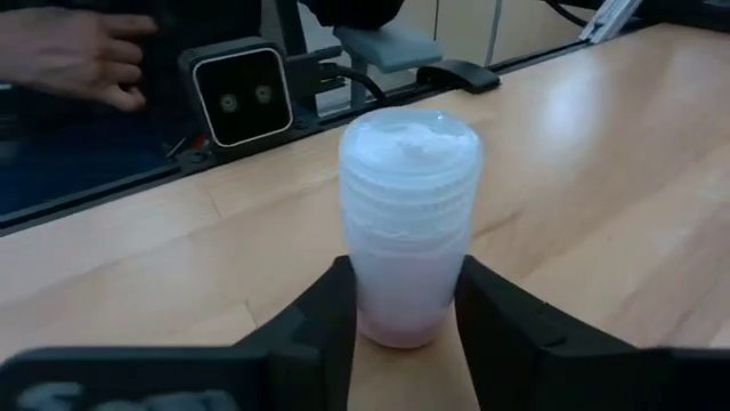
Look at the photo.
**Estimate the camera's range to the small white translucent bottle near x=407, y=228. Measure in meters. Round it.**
I'd estimate 0.08 m.

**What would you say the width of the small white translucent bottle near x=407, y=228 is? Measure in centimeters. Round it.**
I'd say 3 cm.

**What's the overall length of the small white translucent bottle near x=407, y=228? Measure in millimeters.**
I'd put the small white translucent bottle near x=407, y=228 at 67 mm.

